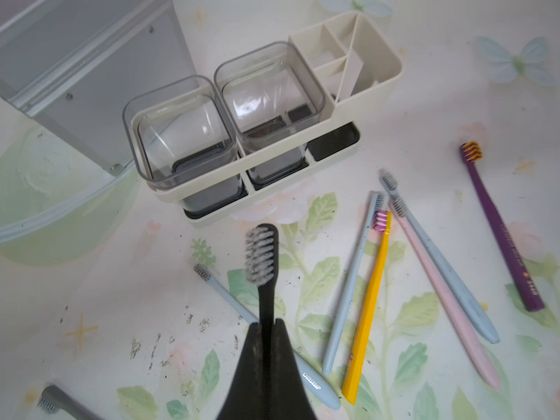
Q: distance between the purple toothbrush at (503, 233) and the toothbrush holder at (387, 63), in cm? ~21.9 cm
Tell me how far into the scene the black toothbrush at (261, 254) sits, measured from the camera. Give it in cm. It's roughly 9.1 cm from the lens.
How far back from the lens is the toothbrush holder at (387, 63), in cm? Around 20.6 cm.
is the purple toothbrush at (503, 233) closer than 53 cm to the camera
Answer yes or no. Yes
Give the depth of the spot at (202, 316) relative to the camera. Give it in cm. Depth: 24.3 cm.
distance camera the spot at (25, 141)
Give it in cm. It's about 29.1 cm away.
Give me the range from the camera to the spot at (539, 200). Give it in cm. Approximately 29.4 cm.
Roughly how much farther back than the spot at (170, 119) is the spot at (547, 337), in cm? Depth difference is 4.7 cm.
